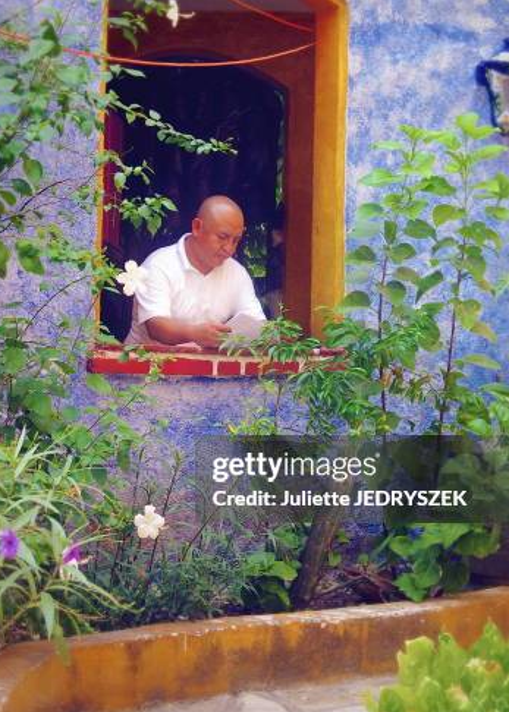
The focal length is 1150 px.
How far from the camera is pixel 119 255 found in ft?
22.0

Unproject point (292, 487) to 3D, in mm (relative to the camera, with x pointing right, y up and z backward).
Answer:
(145, -500, -4378)

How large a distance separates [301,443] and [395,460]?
0.39m

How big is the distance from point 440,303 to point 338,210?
92 centimetres

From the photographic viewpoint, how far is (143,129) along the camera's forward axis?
25.8 feet

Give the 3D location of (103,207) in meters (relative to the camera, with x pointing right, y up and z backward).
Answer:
(-0.60, 0.59, -4.53)

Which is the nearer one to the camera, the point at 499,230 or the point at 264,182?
the point at 499,230

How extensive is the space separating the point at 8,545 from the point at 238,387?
7.01 ft

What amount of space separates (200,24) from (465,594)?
190 inches

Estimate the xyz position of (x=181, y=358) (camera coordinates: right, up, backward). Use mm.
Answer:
(-312, -9, -4870)

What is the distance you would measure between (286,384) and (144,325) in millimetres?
843

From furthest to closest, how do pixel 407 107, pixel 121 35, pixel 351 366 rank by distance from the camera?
pixel 121 35
pixel 407 107
pixel 351 366

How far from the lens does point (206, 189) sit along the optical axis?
806 centimetres

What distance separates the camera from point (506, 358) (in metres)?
5.29

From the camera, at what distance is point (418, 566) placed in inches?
171

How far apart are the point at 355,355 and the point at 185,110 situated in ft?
13.3

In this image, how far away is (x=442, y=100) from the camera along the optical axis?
521cm

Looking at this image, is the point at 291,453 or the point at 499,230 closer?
the point at 291,453

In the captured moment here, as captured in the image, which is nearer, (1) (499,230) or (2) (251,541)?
(2) (251,541)

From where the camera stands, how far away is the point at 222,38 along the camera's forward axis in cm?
783

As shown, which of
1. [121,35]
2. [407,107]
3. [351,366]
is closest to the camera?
[351,366]

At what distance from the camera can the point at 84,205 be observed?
4181mm

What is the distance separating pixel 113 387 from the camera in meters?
4.68
